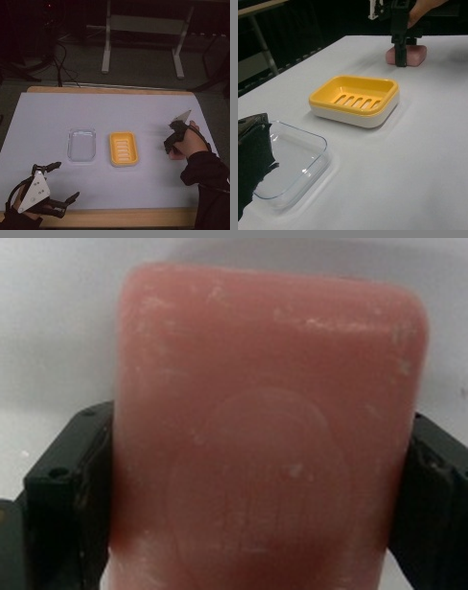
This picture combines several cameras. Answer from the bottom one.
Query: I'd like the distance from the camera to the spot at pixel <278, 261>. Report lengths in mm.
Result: 97 millimeters
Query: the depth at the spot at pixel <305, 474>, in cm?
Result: 7.5 centimeters
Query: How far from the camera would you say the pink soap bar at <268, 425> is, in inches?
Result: 2.9 inches
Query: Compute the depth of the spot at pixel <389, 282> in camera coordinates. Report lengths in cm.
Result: 10.0 centimeters
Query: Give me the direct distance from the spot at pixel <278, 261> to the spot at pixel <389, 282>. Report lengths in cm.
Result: 2.5 centimeters
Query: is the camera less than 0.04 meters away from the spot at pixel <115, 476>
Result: no
